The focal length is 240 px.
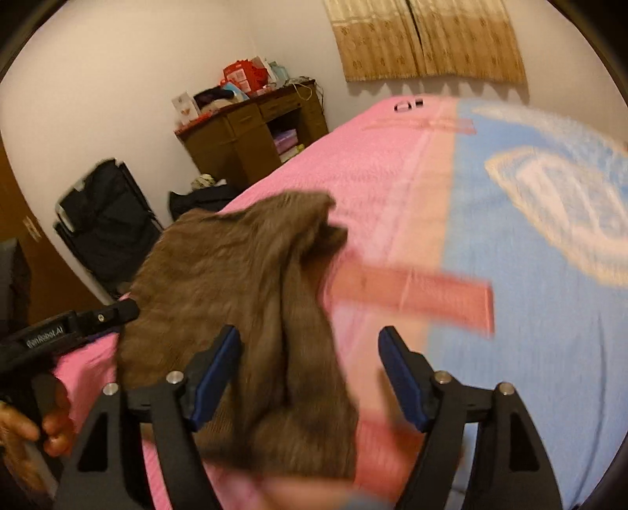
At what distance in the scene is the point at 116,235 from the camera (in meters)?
1.154

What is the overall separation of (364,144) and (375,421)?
1.421 feet

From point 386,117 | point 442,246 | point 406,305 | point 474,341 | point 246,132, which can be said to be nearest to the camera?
point 474,341

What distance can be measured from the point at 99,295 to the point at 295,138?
1959mm

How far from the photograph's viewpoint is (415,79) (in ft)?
4.386

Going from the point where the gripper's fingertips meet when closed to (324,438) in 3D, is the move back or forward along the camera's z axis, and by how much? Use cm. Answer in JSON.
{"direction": "back", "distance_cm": 3.0}

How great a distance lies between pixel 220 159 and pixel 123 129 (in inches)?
31.73

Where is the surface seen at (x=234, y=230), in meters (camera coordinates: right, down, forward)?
(-0.072, -0.038, 0.232)

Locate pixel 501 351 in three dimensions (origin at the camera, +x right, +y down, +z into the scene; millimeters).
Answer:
(121, 52, 107)

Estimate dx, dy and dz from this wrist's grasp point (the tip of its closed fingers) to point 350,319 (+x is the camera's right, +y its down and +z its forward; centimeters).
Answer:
(2.8, -0.2, 3.1)

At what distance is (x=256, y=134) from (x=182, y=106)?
2.069 feet

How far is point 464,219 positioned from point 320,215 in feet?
0.456

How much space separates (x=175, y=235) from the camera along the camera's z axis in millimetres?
234

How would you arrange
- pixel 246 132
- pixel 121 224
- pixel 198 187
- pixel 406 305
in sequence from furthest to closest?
pixel 198 187 → pixel 246 132 → pixel 121 224 → pixel 406 305

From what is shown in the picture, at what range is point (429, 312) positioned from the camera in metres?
0.147

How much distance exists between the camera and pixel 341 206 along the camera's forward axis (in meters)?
0.258

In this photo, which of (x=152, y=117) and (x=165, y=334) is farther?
(x=152, y=117)

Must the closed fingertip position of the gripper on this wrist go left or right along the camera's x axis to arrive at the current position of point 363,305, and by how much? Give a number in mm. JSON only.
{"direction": "right", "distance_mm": 39}

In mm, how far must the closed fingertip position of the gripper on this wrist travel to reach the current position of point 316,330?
7

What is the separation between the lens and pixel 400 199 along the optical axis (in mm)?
237

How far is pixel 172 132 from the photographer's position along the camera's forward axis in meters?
1.419

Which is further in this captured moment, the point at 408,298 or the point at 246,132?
the point at 246,132

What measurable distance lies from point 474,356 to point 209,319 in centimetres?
18.2

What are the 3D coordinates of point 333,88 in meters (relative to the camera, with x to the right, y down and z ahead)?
(0.249, -1.660, 1.757)

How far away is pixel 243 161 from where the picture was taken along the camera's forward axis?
4.693 ft

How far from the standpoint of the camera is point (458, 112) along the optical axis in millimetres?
508

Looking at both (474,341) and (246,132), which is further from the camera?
(246,132)
